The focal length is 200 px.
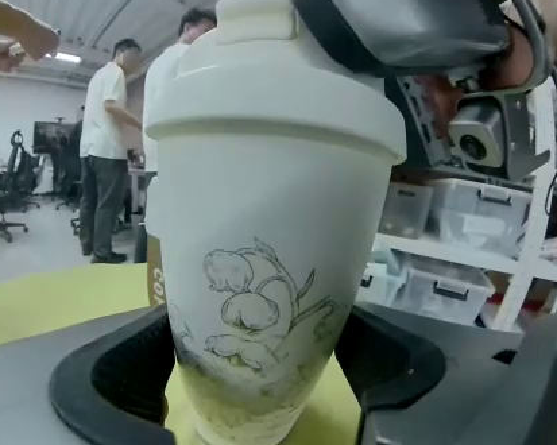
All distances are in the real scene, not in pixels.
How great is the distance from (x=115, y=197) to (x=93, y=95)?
2.831 feet

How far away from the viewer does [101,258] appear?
4.394ft

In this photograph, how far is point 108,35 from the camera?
1766mm

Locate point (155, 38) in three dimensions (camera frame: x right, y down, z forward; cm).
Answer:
(-189.5, -296.8, 215.3)

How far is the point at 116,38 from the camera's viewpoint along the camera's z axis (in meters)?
1.892

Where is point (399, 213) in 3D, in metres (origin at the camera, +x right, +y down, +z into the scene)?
(0.567, -0.033, 0.900)

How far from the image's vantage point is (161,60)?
0.692m

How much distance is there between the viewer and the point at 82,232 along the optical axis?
1347mm

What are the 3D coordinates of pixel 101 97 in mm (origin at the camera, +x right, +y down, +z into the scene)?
(-1330, -946, 1039)

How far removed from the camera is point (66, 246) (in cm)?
138.9

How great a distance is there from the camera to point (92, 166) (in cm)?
120.3

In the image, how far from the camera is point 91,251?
1395 millimetres

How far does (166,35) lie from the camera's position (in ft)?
7.009
